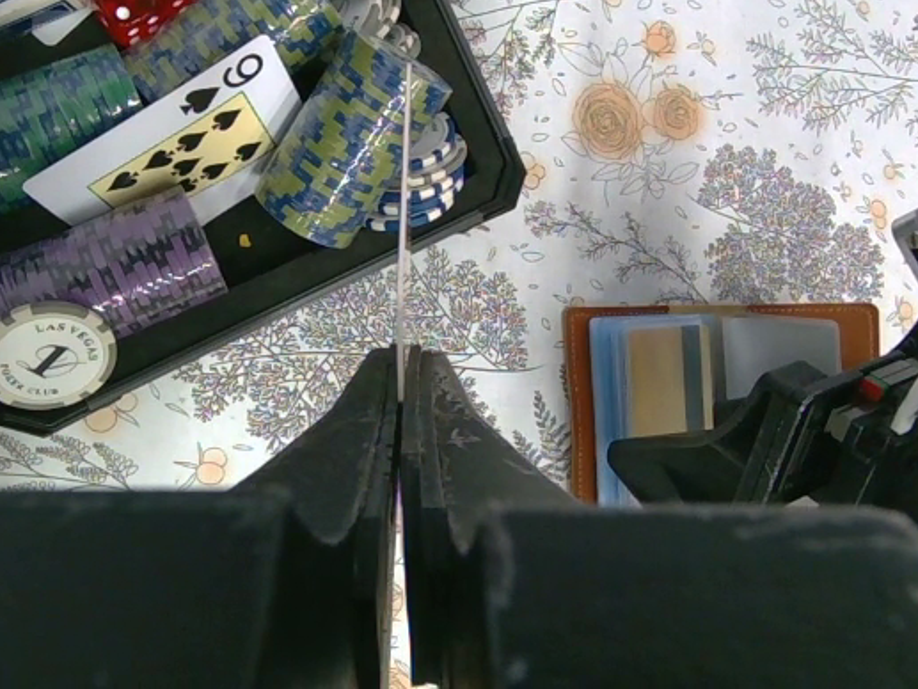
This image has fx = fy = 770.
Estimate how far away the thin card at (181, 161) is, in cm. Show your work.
Actual size ≈ 7.9 cm
Opposite edges: (92, 217), (295, 90)
Size in the image = sqrt((295 - 92)^2 + (217 - 90)^2) = 239 px
Distance from the camera = focal length * actual size / size in the image = 770 * 7.9 / 239 = 25.5 cm
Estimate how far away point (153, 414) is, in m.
0.301
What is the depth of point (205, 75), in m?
0.234
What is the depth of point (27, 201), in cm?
23.8
